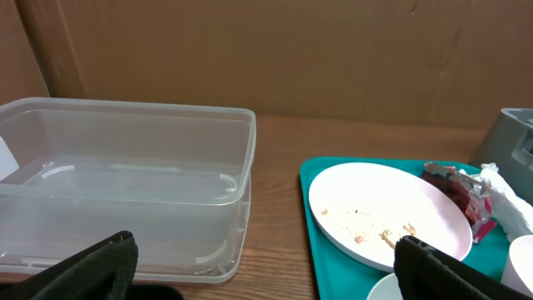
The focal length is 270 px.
To aim straight at the teal tray at (346,278), how far up or down in the gripper's frame should the gripper travel?
Down by 0.160m
To aim straight at the white bowl at (517,278), how far up or down in the gripper's frame should the gripper travel?
Down by 0.122m
With 0.2m more along my pointing direction, would I still be short of the teal tray at (346,278)? (yes/no)
No
How far across, left or right, is the plate at (369,198) from the jaws?
Right by 0.139m
Approach-axis distance from fingertips to the white bowl at (517,278), please.
0.084m
